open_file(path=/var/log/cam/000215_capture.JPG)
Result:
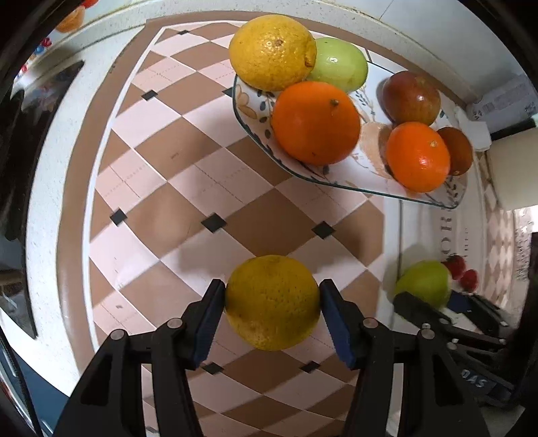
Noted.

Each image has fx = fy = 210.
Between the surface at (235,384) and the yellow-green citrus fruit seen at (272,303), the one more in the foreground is the yellow-green citrus fruit seen at (272,303).
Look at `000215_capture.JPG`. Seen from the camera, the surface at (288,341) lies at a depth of 9 centimetres.
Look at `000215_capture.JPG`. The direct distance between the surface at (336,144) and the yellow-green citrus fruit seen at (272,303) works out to 10 centimetres.
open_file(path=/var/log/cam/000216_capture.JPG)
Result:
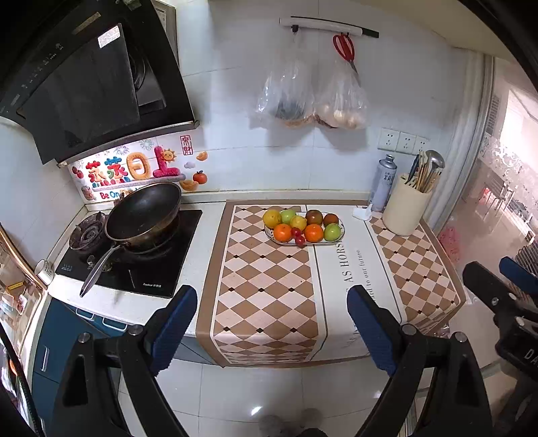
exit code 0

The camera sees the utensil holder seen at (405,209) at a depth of 62 centimetres.
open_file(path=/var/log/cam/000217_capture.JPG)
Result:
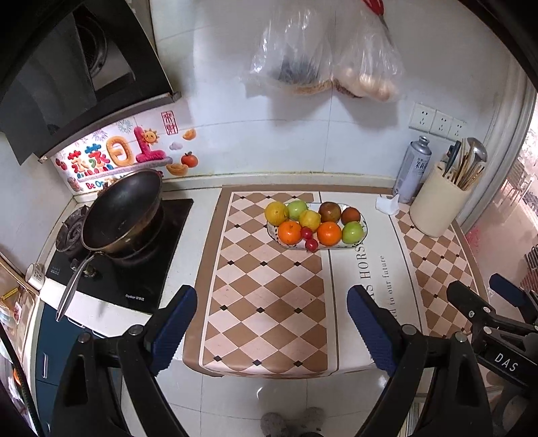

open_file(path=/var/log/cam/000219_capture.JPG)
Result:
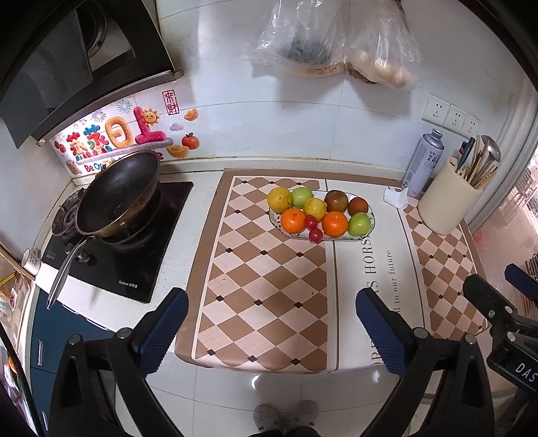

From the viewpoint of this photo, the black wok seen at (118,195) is 51 centimetres away.
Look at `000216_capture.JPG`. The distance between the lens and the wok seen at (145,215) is 68 centimetres.
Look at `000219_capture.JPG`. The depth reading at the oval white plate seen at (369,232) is 48 centimetres.
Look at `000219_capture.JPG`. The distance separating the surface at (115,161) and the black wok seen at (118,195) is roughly 12 centimetres.
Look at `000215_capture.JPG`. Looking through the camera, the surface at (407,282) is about 14 centimetres away.
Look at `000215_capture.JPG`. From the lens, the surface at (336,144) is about 11 centimetres away.
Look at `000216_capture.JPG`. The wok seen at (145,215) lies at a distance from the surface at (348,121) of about 78 centimetres.
